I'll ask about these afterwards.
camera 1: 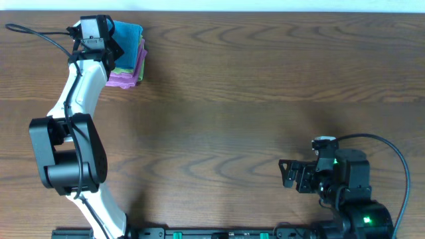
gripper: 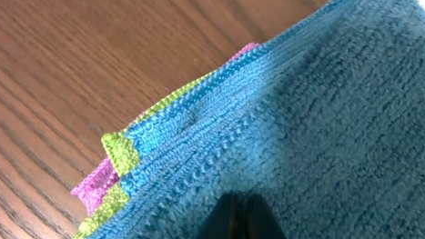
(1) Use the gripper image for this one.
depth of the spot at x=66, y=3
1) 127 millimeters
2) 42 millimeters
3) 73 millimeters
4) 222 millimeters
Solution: 4
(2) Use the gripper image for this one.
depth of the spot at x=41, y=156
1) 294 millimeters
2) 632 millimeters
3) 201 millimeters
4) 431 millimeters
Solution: 3
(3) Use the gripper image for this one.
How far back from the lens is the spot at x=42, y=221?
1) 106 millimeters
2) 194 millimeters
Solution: 2
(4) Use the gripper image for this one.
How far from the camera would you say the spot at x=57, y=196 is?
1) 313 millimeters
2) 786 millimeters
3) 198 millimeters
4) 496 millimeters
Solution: 3
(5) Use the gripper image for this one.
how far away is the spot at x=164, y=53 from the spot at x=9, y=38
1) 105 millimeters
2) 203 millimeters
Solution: 1
